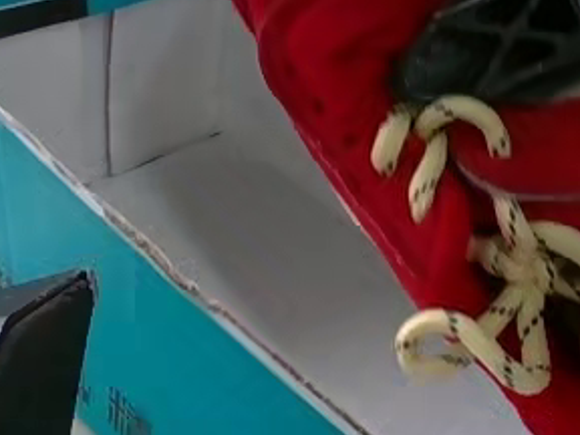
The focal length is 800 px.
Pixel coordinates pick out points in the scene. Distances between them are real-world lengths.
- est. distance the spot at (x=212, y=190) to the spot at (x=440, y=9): 0.166 m.
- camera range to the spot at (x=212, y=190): 0.290 m.
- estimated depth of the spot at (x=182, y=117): 0.302 m.
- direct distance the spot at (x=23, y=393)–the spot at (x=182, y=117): 0.233 m.
